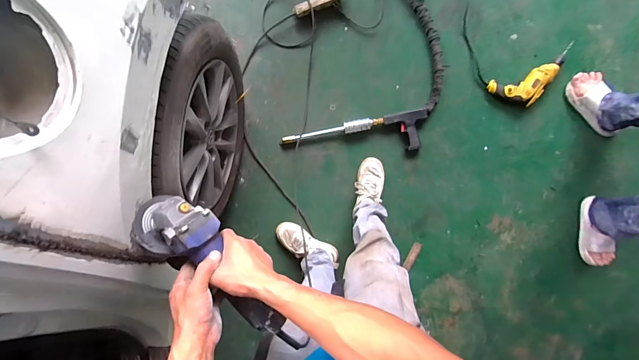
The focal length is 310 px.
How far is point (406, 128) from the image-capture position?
4.002ft

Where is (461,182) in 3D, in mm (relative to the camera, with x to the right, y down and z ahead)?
(589, 9, 1294)

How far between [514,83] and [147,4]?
130.6 centimetres

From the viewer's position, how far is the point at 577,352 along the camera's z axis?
1.32m

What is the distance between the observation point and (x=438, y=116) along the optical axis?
1253 millimetres

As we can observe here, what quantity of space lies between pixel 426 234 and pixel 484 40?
2.679ft

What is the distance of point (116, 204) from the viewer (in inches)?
18.28

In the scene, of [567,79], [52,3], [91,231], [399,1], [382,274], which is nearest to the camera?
[52,3]

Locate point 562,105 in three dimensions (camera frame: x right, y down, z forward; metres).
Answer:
(1.031, -0.313, 1.317)

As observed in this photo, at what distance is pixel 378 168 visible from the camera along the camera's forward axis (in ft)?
3.97

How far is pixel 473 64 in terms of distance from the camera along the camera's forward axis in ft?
4.14

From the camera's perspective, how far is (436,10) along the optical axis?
1.25 meters

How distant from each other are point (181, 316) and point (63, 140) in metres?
0.27

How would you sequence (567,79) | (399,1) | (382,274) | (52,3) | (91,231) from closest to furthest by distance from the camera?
(52,3) → (91,231) → (382,274) → (399,1) → (567,79)

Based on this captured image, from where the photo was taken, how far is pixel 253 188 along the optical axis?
1.27 metres

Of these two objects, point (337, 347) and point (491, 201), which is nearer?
point (337, 347)

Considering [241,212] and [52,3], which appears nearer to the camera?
[52,3]

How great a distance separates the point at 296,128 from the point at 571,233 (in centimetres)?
124.7

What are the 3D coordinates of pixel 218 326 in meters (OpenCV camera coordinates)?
(-0.144, 0.208, 0.441)

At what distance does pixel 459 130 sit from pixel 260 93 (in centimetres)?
81.4

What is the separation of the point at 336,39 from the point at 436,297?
1.14 metres

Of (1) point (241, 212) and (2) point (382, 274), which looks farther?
(1) point (241, 212)

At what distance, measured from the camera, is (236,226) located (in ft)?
4.18
